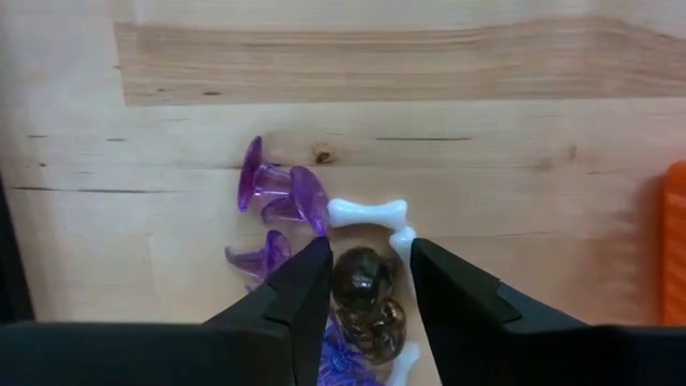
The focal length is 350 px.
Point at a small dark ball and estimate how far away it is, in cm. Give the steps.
Pixel: (362, 275)
Endpoints: (363, 247), (363, 309)
Apparent size = 309 − 247 = 62 px
Physical size ≈ 2.0 cm
Depth = focal length × physical size / apparent size = 350 × 2.0 / 62 = 11.3 cm
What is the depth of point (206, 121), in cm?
11.1
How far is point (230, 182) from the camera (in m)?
0.116
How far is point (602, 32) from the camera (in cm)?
9.7
